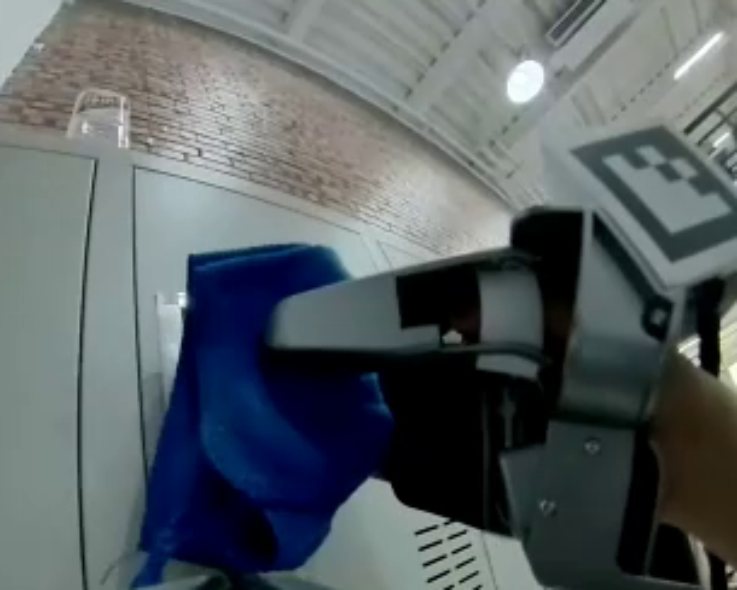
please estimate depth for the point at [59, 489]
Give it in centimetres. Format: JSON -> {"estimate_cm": 9.7}
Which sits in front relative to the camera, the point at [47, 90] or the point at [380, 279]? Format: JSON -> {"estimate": "point at [380, 279]"}
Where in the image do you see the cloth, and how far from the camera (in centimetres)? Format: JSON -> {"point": [259, 407], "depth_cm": 13.7}
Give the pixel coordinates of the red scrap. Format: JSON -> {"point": null}
